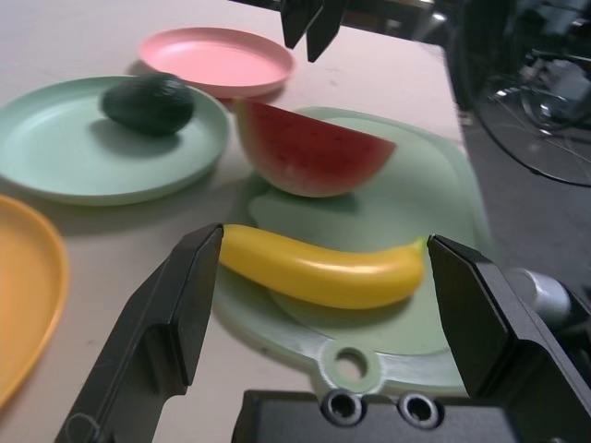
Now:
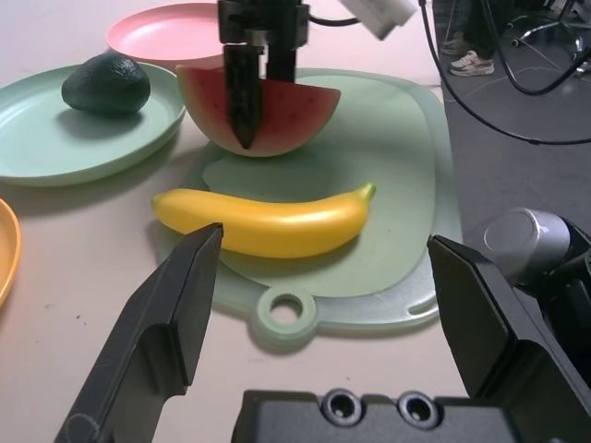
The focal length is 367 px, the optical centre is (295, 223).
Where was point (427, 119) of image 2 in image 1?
[459, 176]
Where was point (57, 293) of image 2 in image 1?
[99, 326]
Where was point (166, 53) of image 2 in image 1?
[199, 75]
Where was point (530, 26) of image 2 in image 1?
[505, 86]
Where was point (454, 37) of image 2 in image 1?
hidden
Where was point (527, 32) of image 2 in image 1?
[502, 92]
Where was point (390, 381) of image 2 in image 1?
out of view
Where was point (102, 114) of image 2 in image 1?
[139, 131]
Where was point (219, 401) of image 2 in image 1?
out of view
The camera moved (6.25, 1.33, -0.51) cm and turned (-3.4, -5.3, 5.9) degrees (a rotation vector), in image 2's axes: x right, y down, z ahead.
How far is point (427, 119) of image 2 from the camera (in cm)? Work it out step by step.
Match in image 1: (459, 176)
Lens distortion: small
Corrected for the turn = (459, 176) rotated by (3.4, 5.3, -5.9) degrees = (496, 131)
Parallax in x = 496 - 427 = 69 px
Pixels from centre = 496 - 295 = 201 px
Depth = (focal length · move right - pixels from centre · move ahead) / parallax = (367 · 6.25 - 201 · (-0.51)) / 69 = (2293.75 - (-102.51)) / 69 = 2396.26 / 69 = 34.7 cm
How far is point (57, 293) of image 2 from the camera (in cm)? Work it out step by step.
Match in image 1: (99, 326)
Lens distortion: small
Corrected for the turn = (99, 326) rotated by (3.4, 5.3, -5.9) degrees = (153, 316)
Parallax in x = 153 - 57 = 96 px
Pixels from centre = 153 - 295 = -142 px
Depth = (focal length · move right - pixels from centre · move ahead) / parallax = (367 · 6.25 - (-142) · (-0.51)) / 96 = (2293.75 - 72.42) / 96 = 2221.33 / 96 = 23.1 cm
